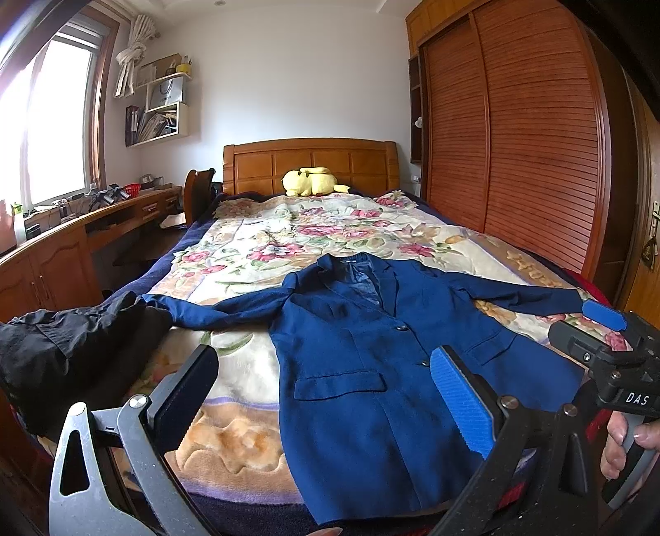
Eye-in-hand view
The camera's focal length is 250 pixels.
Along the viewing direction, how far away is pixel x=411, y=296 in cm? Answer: about 56.2 centimetres
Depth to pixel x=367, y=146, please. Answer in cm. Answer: about 181.8 centimetres
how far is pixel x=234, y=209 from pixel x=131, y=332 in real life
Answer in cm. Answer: about 127.9 centimetres
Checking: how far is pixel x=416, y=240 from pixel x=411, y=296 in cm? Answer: about 46.0 centimetres
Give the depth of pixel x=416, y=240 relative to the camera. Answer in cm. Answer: about 95.0 centimetres
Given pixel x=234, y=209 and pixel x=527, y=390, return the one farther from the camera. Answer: pixel x=234, y=209
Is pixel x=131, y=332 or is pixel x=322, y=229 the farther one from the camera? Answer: pixel x=322, y=229
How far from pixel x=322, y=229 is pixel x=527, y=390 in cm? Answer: about 100.0 centimetres
